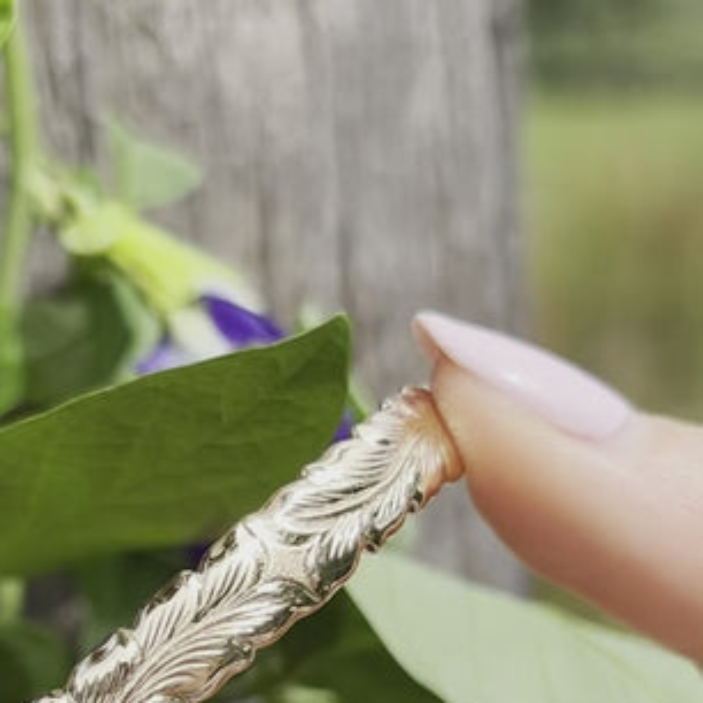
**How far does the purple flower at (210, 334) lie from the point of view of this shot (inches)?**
9.6

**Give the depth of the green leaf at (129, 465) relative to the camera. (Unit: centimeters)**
22.3

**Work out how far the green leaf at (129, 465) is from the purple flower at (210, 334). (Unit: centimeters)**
2.5

